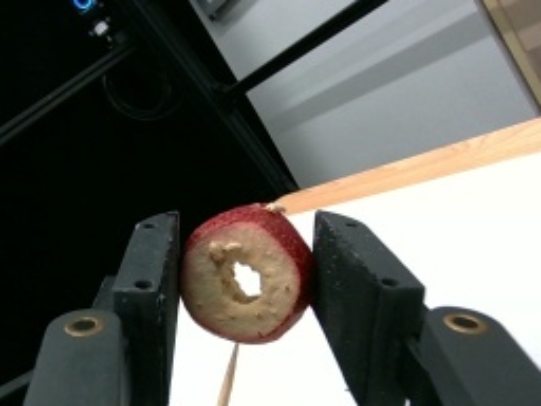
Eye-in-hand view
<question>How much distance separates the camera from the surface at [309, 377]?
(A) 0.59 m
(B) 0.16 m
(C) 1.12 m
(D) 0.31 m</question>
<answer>(D) 0.31 m</answer>
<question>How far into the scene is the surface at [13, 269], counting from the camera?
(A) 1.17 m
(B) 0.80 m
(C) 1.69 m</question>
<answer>(A) 1.17 m</answer>
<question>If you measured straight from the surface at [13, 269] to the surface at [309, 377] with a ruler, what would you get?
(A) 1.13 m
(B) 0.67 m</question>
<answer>(A) 1.13 m</answer>
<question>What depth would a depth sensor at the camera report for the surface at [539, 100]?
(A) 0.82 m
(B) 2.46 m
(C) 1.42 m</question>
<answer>(C) 1.42 m</answer>
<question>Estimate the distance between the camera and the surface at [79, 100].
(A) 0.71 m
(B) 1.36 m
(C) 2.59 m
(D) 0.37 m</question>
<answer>(B) 1.36 m</answer>
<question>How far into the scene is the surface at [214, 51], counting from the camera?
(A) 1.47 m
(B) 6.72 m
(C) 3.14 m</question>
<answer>(A) 1.47 m</answer>
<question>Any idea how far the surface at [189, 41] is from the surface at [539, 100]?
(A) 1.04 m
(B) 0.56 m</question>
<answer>(A) 1.04 m</answer>
